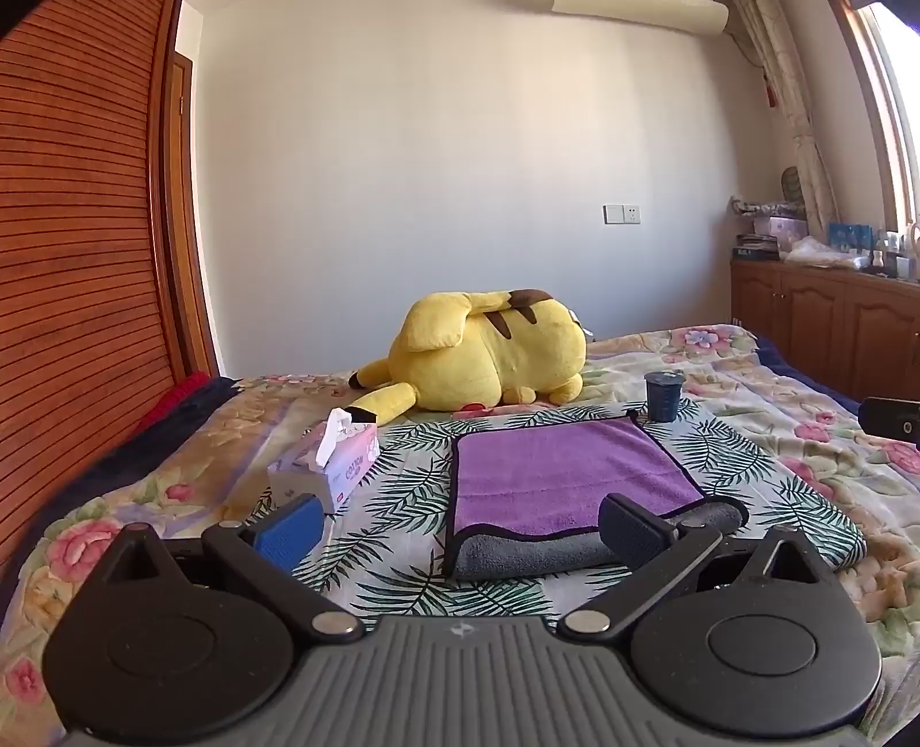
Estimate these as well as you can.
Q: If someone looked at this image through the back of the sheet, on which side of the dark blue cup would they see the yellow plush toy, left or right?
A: right
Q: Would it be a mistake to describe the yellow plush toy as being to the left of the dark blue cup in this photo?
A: no
